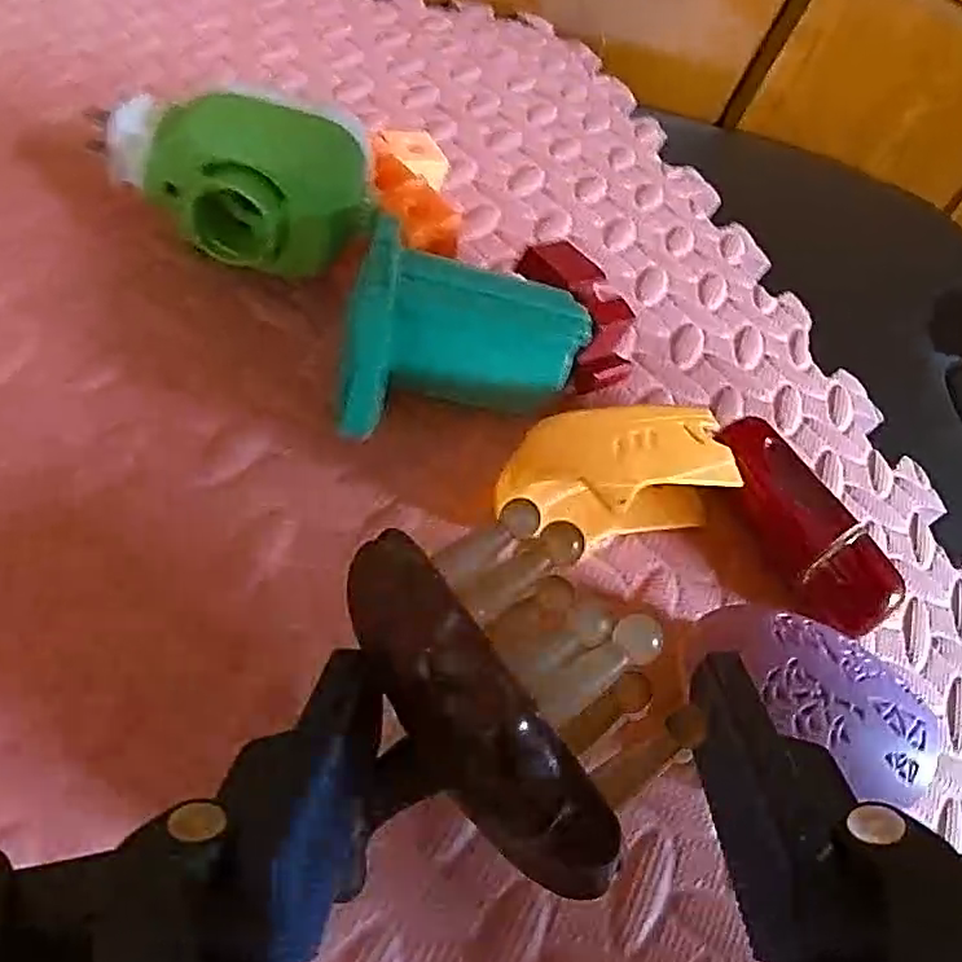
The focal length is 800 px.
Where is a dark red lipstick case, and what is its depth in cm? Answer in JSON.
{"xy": [812, 527], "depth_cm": 21.0}
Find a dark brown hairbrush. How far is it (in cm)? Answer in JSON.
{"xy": [488, 695], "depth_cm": 9.5}
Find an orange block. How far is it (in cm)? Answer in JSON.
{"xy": [417, 190], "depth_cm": 23.5}
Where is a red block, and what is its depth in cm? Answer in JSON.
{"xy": [613, 321], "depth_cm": 21.7}
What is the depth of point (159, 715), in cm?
13.7
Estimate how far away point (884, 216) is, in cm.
54.3
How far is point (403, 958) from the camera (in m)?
0.12
